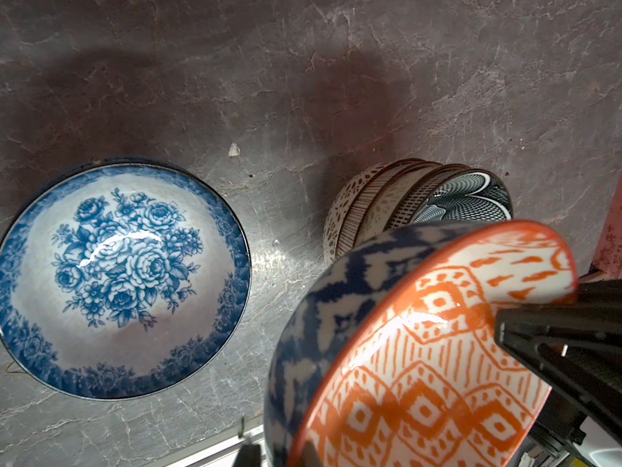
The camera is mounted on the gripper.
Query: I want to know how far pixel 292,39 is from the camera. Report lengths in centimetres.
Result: 25cm
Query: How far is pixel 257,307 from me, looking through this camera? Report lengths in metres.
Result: 0.29m
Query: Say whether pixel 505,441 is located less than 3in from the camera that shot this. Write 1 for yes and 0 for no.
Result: 0
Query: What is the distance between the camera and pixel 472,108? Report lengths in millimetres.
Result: 365mm
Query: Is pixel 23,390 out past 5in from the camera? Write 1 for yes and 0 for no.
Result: 1
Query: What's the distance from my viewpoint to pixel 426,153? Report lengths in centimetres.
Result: 35cm
